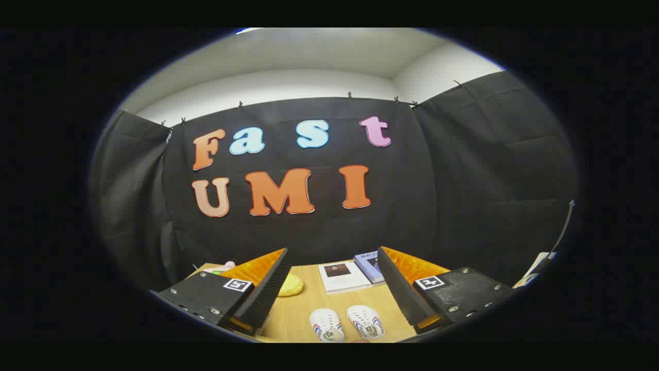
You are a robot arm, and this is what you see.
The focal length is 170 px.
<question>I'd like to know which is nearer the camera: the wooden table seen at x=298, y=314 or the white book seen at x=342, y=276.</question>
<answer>The wooden table.</answer>
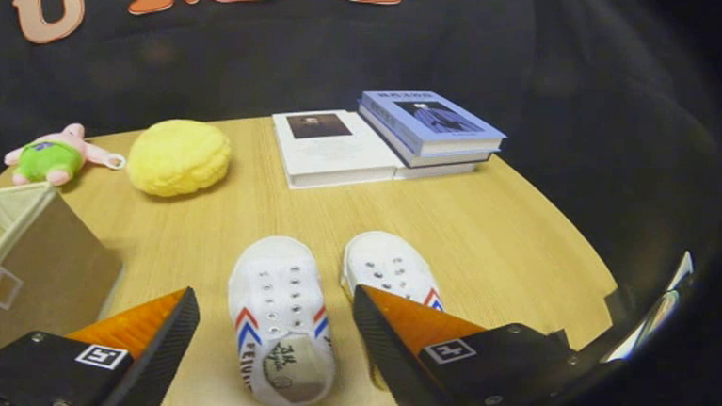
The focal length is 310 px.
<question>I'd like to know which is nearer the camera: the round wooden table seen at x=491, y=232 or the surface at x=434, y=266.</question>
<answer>The surface at x=434, y=266.</answer>
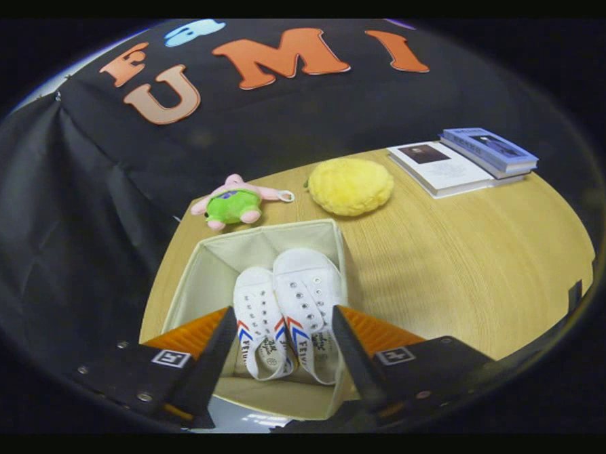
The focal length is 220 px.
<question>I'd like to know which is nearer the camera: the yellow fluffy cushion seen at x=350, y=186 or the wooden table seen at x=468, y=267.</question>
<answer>The wooden table.</answer>
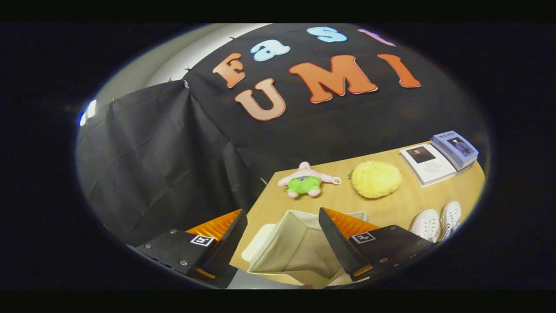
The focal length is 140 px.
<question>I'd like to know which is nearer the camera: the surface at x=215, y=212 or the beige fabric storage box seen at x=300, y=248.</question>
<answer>The beige fabric storage box seen at x=300, y=248.</answer>
